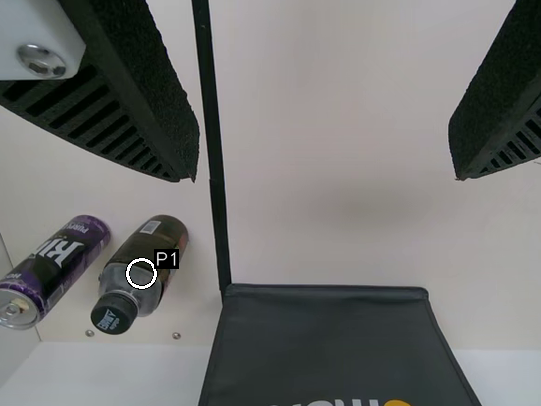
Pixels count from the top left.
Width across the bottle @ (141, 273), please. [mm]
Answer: 68 mm
